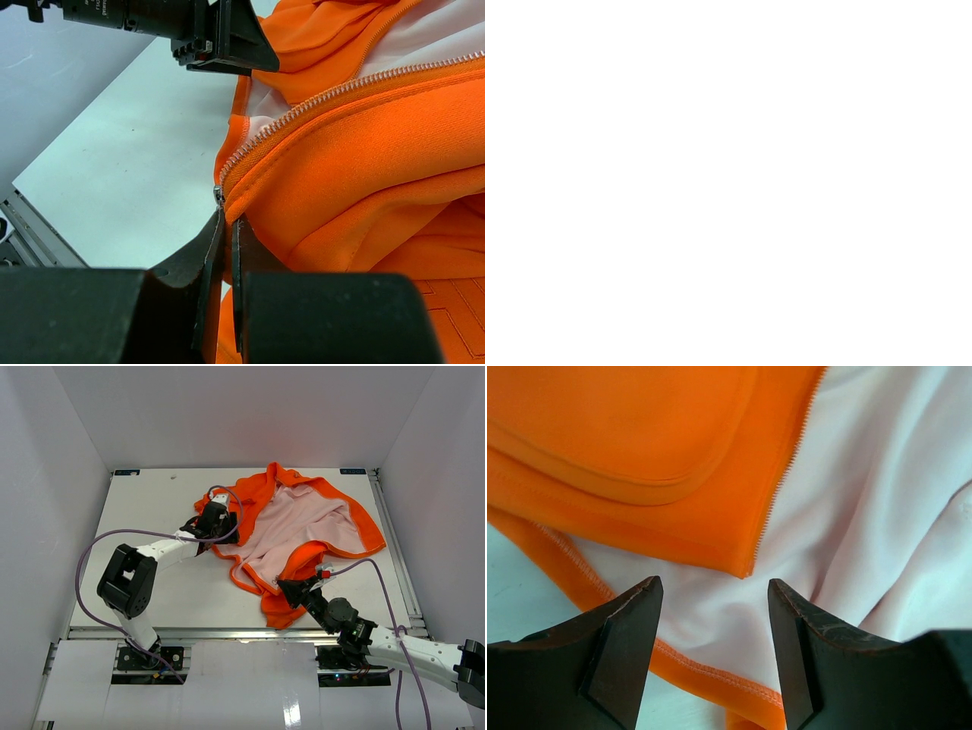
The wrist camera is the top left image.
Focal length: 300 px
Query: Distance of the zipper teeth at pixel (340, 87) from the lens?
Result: 11.7 cm
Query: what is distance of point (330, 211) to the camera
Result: 12.9 cm
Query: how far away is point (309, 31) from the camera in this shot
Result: 40.5 cm
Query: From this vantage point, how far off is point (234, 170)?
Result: 12.4 cm
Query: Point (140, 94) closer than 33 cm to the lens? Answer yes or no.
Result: no
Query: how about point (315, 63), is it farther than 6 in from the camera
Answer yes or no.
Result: yes
